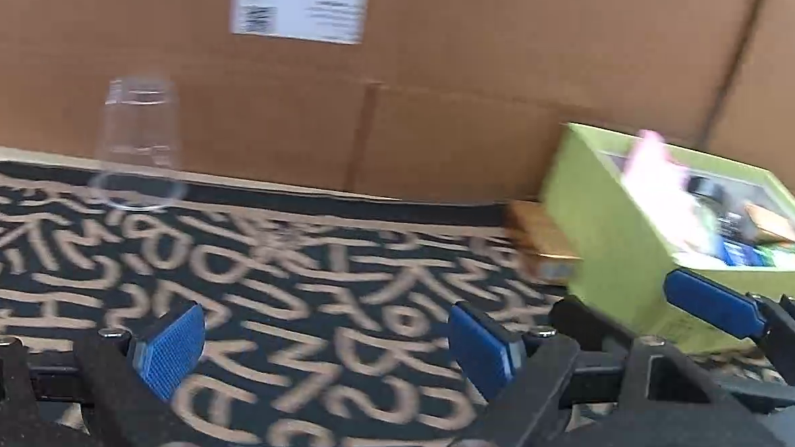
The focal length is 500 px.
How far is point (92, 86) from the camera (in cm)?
32.4
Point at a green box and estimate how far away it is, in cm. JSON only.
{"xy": [602, 216], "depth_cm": 29.7}
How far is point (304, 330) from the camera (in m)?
0.259
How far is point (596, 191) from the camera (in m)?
0.309
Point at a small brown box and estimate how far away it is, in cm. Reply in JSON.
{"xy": [542, 250], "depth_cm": 31.8}
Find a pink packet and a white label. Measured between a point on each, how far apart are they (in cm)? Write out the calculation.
Pink packet: pixel (646, 162), depth ≈ 33.0 cm
White label: pixel (299, 10), depth ≈ 30.7 cm
Gap across the image ≈ 28.1 cm
Depth gap = 33.0 − 30.7 = 2.3 cm
Total distance = √(gap across the image² + depth gap²) = √(28.1² + 2.3²) = 28.2 cm
